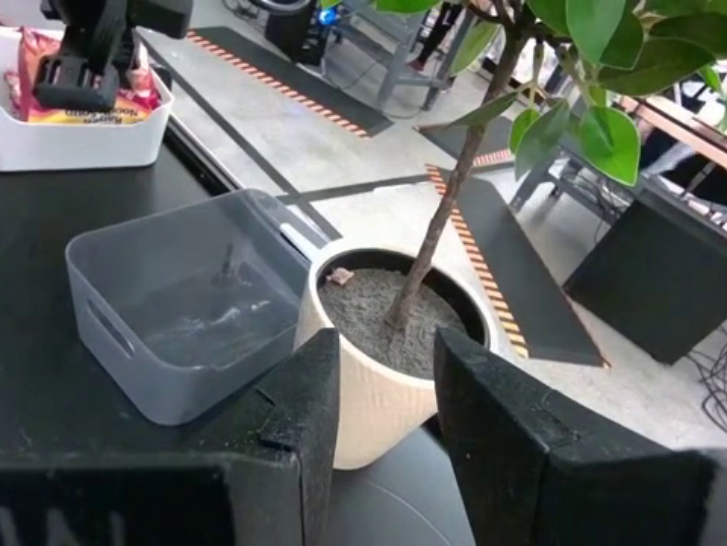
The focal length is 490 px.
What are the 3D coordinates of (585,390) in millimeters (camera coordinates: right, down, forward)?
(880, 466, 1974)

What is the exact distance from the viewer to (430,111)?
3.685 m

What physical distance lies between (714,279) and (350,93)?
2367 mm

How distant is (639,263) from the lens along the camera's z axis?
2.239 metres

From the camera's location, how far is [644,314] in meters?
2.313

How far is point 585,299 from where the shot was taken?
8.060ft

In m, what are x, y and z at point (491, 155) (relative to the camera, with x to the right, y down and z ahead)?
(0.901, -0.829, 3.495)

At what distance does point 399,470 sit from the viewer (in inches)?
15.44

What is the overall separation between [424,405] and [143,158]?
0.435 m

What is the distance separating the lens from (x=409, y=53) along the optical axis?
3.241 meters

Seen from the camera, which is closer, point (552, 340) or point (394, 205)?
point (552, 340)

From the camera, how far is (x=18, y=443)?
0.302m

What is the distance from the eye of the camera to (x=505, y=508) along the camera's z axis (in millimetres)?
72

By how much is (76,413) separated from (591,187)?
308.8cm

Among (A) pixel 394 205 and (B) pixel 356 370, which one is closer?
(B) pixel 356 370

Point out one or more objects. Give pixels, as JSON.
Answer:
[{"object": "clear grey bin", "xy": [187, 310]}]

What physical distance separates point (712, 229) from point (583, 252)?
82.9cm
